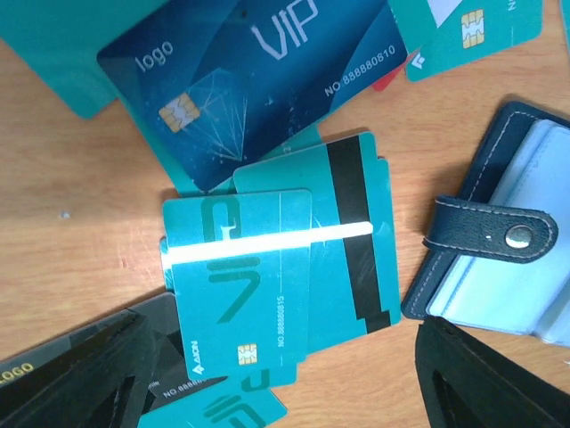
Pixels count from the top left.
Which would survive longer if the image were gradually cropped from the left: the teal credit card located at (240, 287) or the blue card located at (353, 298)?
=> the blue card
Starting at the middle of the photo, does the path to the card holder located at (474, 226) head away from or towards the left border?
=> away from
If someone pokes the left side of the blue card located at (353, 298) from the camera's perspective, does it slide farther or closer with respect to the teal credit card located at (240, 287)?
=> farther
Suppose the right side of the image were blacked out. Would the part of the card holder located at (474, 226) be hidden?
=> yes
